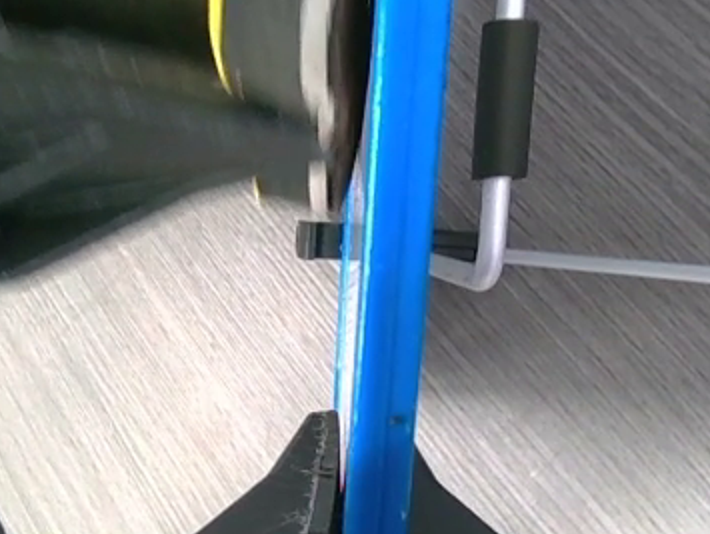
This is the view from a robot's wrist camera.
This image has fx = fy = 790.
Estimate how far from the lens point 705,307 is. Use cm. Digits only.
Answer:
22.6
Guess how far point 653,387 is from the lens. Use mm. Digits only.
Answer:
234
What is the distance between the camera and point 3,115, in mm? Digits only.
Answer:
119
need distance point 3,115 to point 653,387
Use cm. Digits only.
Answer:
19.3
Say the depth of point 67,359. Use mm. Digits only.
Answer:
407
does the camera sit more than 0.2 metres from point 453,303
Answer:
yes
